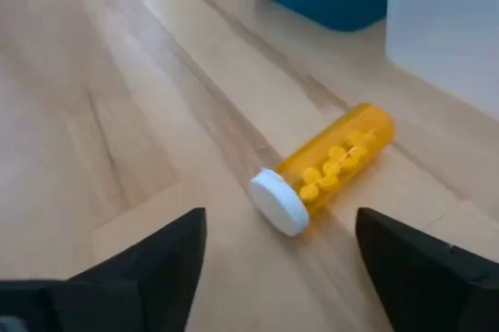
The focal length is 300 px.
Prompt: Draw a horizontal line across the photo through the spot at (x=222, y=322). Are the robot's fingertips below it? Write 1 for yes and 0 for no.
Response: 0.

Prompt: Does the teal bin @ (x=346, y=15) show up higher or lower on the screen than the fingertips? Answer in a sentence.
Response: The teal bin @ (x=346, y=15) is higher in the image.

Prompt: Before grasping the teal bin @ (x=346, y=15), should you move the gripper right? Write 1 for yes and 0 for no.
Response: 1

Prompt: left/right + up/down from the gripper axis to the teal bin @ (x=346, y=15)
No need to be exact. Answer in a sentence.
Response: The gripper should go 47 millimetres right and 79 millimetres up.

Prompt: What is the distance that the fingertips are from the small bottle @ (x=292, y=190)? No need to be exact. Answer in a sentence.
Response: It's 11 millimetres.

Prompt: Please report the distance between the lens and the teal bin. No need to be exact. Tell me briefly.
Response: About 183 millimetres from the camera.

